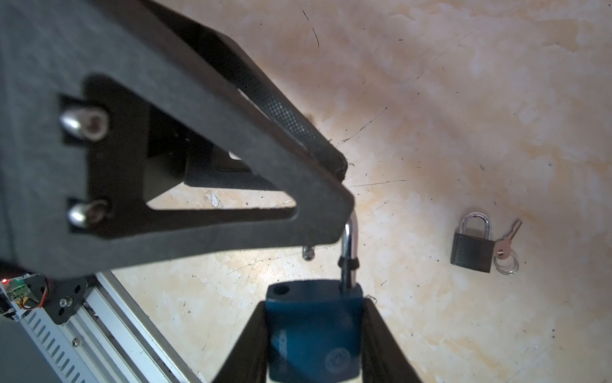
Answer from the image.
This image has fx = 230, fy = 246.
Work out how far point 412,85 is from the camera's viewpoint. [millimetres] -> 237
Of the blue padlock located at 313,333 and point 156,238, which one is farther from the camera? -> blue padlock located at 313,333
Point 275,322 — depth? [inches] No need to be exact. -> 3
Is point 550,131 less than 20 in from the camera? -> Yes.
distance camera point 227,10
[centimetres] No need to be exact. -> 28
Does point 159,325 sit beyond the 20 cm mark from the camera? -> Yes.
